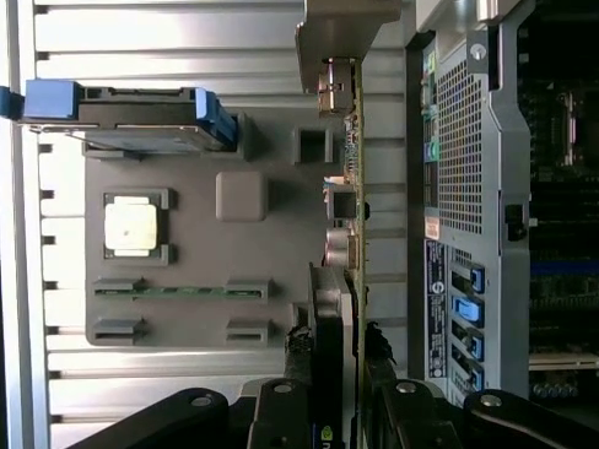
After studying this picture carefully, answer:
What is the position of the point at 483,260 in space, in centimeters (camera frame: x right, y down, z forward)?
(10.7, 2.1, 27.9)

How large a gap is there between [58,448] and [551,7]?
1.835 ft

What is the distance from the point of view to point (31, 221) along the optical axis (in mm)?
422

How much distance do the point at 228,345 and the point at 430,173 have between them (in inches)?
8.49

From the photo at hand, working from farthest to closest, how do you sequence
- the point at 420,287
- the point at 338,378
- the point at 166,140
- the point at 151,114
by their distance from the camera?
the point at 420,287
the point at 166,140
the point at 151,114
the point at 338,378

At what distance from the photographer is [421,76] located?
0.393 metres

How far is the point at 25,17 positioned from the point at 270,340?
347 mm

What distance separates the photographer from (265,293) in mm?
396

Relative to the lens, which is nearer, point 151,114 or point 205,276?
point 151,114

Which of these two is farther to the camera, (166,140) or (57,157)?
(57,157)

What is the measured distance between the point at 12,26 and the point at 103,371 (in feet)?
1.015

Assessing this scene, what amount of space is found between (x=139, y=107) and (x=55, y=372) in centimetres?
28.9

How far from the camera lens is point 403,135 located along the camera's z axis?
1.361 feet

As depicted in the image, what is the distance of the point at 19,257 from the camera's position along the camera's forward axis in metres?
0.424

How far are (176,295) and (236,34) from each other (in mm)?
226

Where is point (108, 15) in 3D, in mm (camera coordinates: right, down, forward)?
(-165, -181, 412)

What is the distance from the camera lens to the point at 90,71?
416 mm

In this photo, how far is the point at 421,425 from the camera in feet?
0.297

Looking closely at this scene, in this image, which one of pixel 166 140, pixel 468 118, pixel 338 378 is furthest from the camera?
pixel 166 140

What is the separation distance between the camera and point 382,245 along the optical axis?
0.423m

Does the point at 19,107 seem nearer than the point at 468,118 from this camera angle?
Yes

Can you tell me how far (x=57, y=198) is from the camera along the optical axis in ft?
1.387

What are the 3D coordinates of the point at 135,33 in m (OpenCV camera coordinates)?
(-0.141, -0.165, 0.413)
